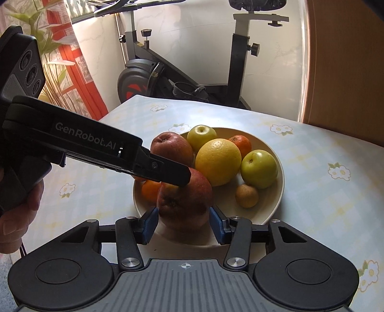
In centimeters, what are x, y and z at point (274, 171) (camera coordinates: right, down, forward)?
(10.5, 0.4, 19.1)

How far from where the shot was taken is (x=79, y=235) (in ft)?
0.242

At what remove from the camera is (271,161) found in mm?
192

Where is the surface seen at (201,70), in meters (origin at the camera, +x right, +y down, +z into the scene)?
(0.112, -0.618, 1.016)

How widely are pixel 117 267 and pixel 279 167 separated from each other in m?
0.213

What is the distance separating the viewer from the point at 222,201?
0.218 meters

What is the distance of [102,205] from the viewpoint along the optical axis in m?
0.262

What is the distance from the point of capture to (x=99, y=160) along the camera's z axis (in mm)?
87

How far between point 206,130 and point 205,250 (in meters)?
0.167

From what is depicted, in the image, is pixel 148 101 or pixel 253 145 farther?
pixel 148 101

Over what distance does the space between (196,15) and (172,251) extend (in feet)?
3.653

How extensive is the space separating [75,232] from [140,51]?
0.990m

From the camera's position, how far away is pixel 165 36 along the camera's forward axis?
93.8 centimetres

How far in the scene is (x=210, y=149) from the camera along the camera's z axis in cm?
19.9

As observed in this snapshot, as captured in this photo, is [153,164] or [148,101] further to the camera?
[148,101]

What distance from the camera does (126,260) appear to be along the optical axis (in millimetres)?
59

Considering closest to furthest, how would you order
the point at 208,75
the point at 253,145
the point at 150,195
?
the point at 150,195 < the point at 253,145 < the point at 208,75
